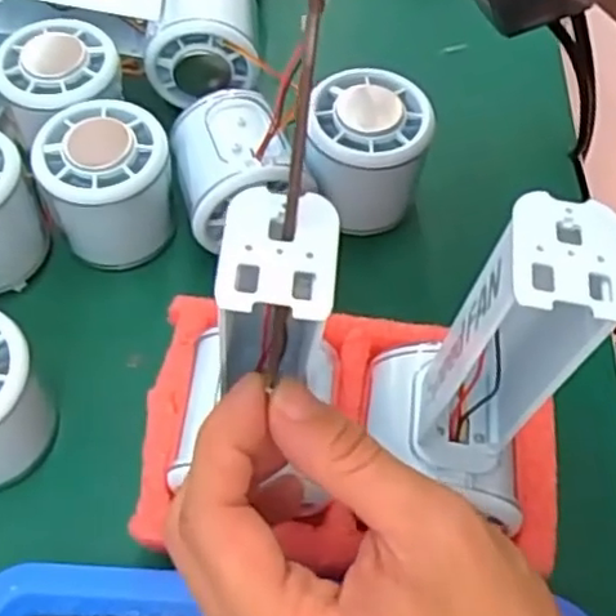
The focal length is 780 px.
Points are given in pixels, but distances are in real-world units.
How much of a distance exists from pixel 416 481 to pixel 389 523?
1.2 centimetres

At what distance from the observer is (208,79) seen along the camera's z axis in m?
0.423

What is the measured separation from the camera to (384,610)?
0.179 meters

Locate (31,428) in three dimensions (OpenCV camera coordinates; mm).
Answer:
(-112, 49, 311)

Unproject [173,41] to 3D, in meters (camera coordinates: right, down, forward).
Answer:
(-0.066, -0.131, 0.377)

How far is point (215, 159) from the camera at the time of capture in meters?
0.329

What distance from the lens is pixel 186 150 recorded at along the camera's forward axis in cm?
34.8

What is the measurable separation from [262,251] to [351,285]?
18.8 centimetres

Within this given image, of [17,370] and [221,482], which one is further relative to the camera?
[17,370]

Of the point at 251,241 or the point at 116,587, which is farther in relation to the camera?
the point at 116,587

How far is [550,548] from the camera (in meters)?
0.263

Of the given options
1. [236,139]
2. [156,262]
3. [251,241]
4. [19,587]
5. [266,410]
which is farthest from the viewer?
[156,262]

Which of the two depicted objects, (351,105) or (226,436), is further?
(351,105)

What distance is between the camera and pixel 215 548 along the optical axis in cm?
18.0

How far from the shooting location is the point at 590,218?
184 millimetres

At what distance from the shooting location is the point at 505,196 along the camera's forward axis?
1.336ft

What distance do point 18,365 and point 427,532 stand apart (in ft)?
0.530

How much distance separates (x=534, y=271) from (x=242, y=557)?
9.2 cm

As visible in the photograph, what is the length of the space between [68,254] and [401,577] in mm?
237

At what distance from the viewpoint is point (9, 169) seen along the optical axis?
316 mm

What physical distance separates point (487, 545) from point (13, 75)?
29.1 centimetres

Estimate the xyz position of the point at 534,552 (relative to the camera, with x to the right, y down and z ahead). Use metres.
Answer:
(0.075, 0.081, 0.263)

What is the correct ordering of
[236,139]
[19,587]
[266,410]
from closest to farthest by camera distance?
[266,410] → [19,587] → [236,139]
